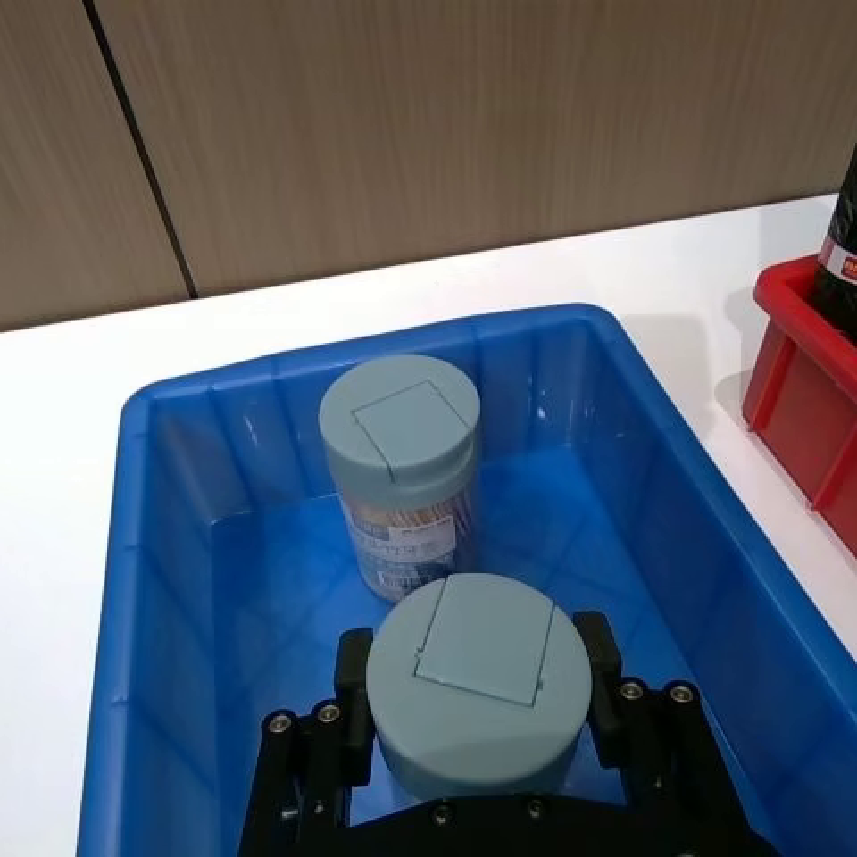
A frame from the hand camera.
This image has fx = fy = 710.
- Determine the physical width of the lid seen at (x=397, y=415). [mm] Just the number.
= 45
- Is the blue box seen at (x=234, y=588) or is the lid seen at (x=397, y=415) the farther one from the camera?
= blue box
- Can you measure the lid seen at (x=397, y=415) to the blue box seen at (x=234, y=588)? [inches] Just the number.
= 4.1
